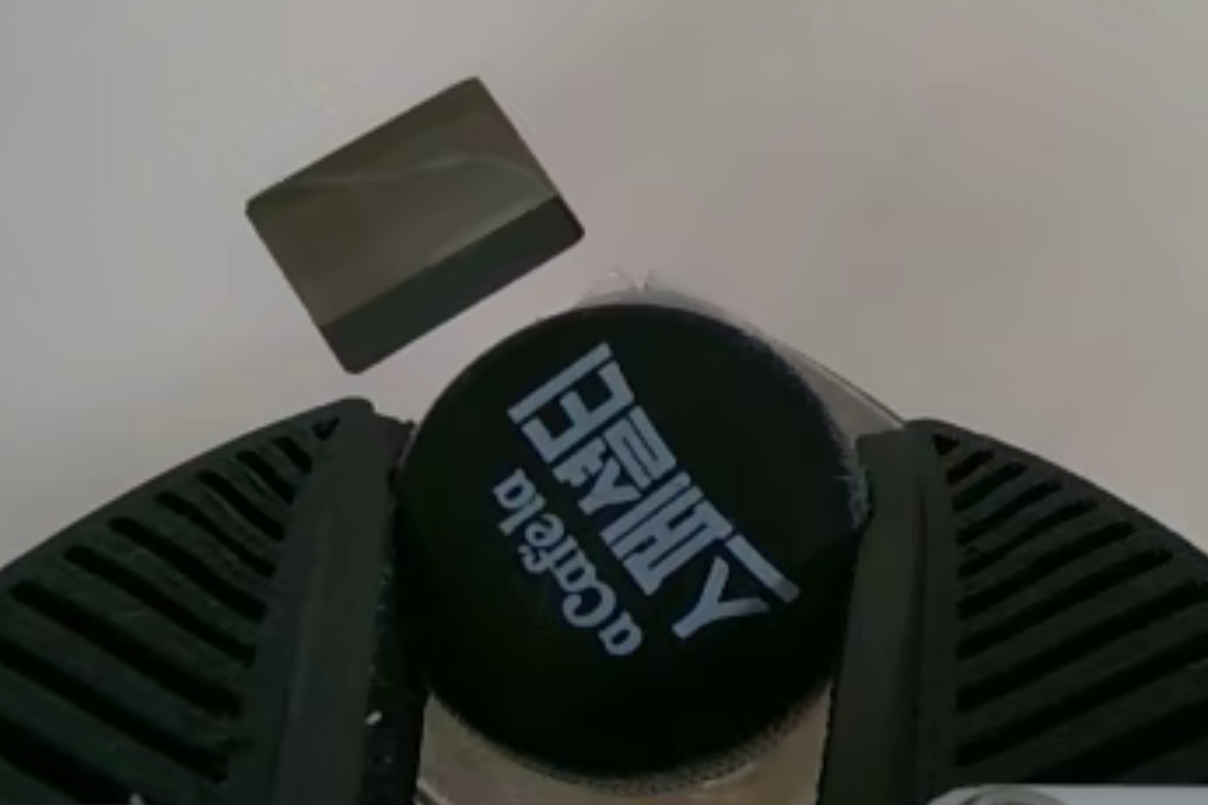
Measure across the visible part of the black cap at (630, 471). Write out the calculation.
Physical size ~ 3.8 cm
Edges: (630, 306), (630, 778)
Apparent size = 778 - 306 = 472 px
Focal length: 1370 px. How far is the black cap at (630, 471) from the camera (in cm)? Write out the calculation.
Distance from the camera = focal length * physical size / apparent size = 1370 * 3.8 / 472 = 11.0 cm
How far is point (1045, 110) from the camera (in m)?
0.324
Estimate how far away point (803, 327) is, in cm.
30.3
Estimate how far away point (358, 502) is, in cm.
10.9
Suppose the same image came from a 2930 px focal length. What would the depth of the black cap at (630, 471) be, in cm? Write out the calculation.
Distance from the camera = focal length * physical size / apparent size = 2930 * 3.8 / 472 = 23.6 cm
